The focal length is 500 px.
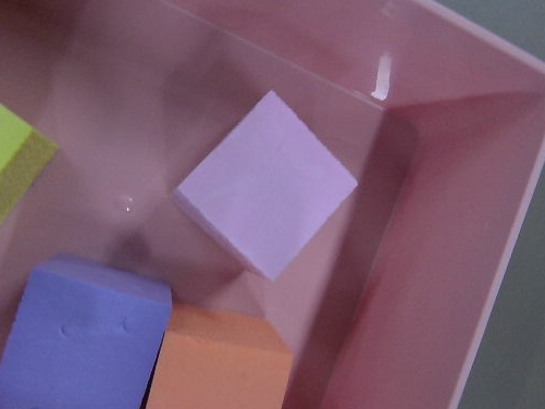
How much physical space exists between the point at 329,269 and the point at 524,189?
0.13 metres

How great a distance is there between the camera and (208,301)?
11.74 inches

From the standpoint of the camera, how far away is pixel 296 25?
271mm

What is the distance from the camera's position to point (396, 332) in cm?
27.7

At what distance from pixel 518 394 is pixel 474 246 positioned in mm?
184

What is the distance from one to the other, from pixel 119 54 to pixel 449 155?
0.20 meters

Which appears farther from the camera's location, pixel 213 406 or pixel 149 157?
pixel 149 157

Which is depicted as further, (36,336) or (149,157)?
(149,157)

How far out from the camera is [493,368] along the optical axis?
1.181ft

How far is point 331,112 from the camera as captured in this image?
319mm

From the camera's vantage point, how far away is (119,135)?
0.942 feet

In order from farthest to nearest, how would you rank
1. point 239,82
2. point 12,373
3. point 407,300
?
point 239,82
point 407,300
point 12,373

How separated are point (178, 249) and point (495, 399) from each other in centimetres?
25.1

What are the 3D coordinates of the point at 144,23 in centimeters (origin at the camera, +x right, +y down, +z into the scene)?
(-7.3, -10.3, 29.1)

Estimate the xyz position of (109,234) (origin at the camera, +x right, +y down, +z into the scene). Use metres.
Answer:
(-0.093, 0.017, 0.286)

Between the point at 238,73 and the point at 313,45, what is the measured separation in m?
0.05

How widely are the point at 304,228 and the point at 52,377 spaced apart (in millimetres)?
134

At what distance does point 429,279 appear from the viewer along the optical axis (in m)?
0.27

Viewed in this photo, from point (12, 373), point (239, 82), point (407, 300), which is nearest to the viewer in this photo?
point (12, 373)

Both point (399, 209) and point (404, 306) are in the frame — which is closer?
point (404, 306)

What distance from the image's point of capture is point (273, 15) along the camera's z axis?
269 millimetres

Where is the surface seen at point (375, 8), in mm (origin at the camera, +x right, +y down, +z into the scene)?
(47, -89, 232)

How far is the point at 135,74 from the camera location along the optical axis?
0.29 m
